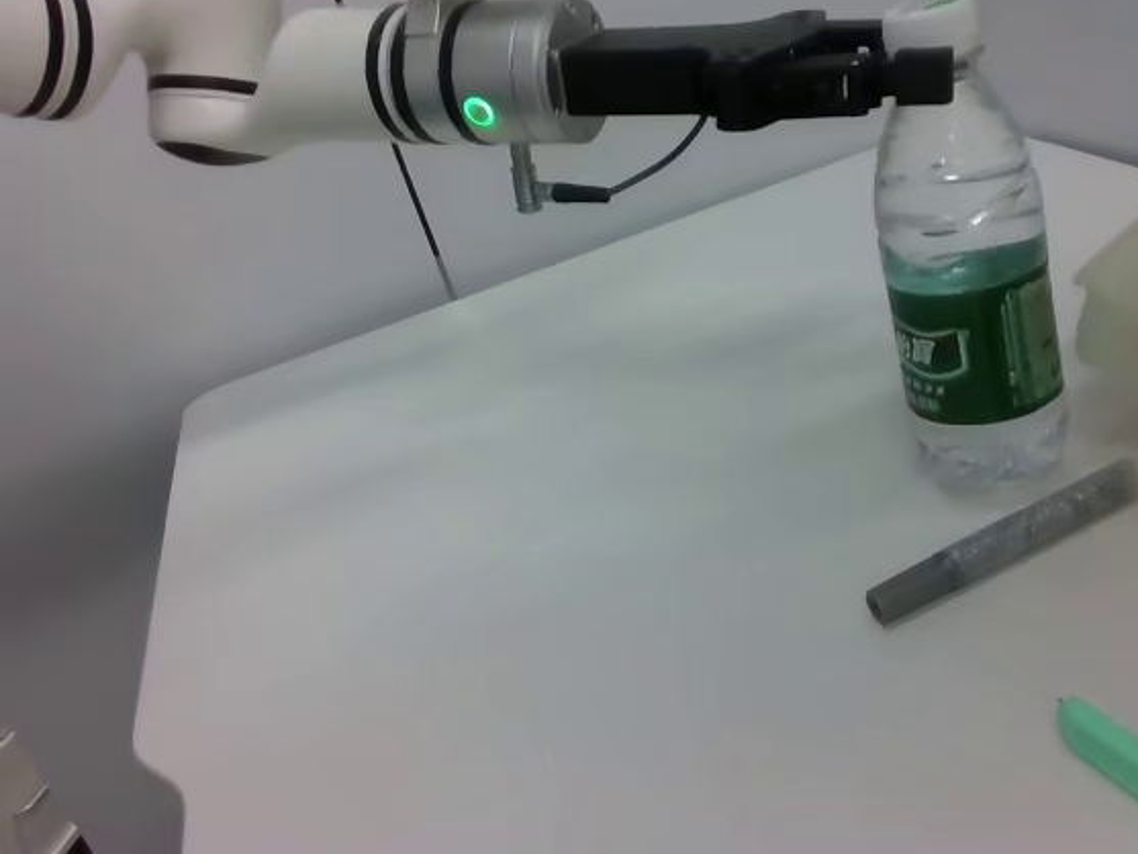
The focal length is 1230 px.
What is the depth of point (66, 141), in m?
0.78
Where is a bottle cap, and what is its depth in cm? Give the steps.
Position in the image: (946, 21)
Endpoints: (883, 34), (976, 24)
Apparent size = √((976 − 883)² + (34 − 24)²) = 94 px
Physical size ≈ 3.1 cm
Distance from the camera = focal length × physical size ÷ apparent size = 1230 × 3.1 ÷ 94 = 40.6 cm
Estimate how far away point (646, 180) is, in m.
0.89
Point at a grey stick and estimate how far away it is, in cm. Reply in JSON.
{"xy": [1106, 491], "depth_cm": 44.7}
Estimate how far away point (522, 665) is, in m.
0.47
